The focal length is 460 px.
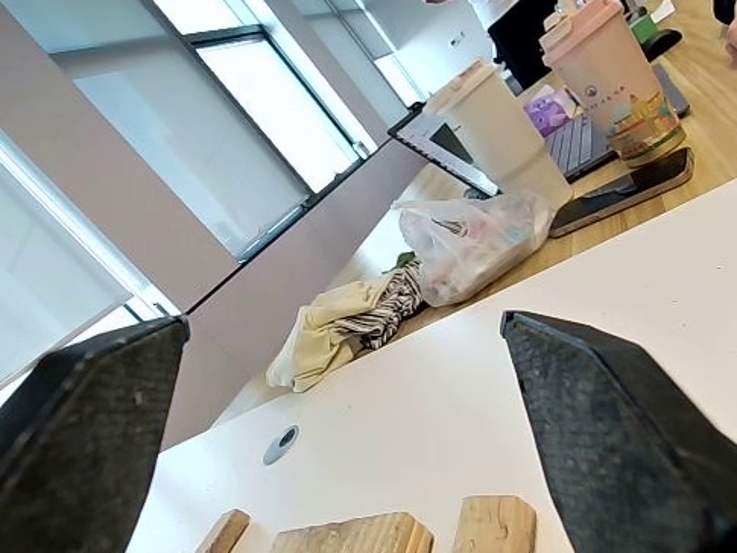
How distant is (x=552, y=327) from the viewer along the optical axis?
8.5 cm

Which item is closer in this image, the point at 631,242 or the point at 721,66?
the point at 631,242

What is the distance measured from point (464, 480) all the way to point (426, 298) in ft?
1.06

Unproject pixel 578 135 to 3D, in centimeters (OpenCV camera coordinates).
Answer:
(32.3, -21.5, 76.0)

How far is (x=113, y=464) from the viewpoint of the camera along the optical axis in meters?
0.07

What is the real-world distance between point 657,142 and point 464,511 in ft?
1.53

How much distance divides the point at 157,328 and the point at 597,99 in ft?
1.83

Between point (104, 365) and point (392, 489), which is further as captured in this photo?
point (392, 489)

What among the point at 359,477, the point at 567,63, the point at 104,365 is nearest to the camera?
the point at 104,365

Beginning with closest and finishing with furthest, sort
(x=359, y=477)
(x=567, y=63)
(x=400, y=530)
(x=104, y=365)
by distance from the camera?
(x=104, y=365) < (x=400, y=530) < (x=359, y=477) < (x=567, y=63)

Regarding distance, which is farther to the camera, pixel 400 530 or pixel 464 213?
pixel 464 213

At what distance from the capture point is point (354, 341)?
2.181ft

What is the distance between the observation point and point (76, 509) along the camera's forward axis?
0.06 meters

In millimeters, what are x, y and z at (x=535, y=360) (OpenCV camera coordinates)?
(32, 16, 90)

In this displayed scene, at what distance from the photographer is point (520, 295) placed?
43.9 cm

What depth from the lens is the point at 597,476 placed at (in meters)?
0.07

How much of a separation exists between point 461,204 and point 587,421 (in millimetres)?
559

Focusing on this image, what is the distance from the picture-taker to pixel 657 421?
0.06 meters

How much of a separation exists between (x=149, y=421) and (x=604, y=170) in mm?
647

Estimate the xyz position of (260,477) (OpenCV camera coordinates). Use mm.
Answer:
(-122, 229, 502)

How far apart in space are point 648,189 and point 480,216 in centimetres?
17.1

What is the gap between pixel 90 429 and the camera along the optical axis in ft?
0.21

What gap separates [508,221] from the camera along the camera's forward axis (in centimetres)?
55.8
